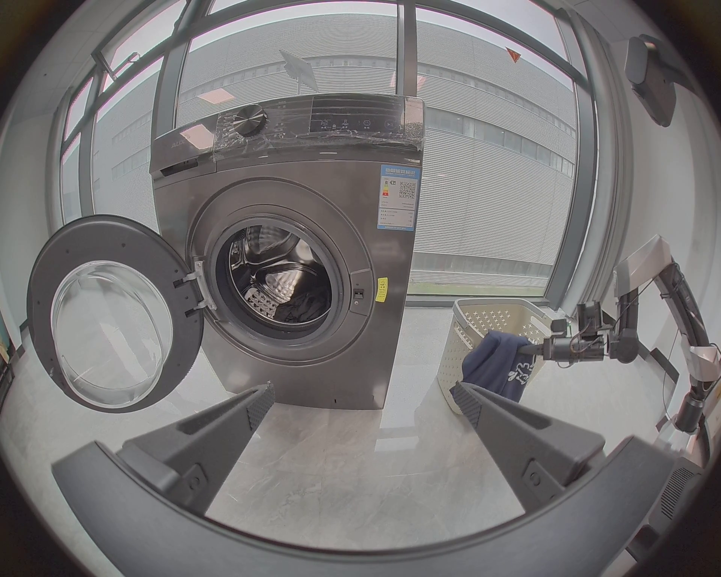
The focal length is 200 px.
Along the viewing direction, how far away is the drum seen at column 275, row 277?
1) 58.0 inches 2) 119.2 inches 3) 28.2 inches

3) 28.2 inches

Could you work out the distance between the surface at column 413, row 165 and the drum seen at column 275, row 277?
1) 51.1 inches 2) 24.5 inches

2) 24.5 inches

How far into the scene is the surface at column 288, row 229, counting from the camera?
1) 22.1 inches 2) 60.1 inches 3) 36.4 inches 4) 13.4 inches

4) 13.4 inches

